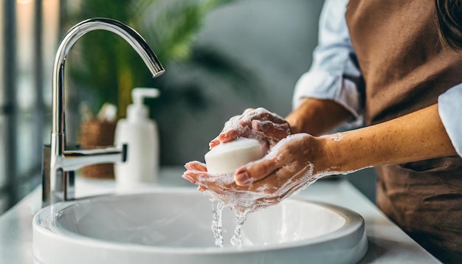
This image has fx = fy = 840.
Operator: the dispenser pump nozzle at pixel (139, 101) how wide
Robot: 0.04 meters.
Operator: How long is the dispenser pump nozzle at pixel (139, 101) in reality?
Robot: 0.07 meters.
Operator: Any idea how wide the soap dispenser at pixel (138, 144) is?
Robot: 0.08 meters.
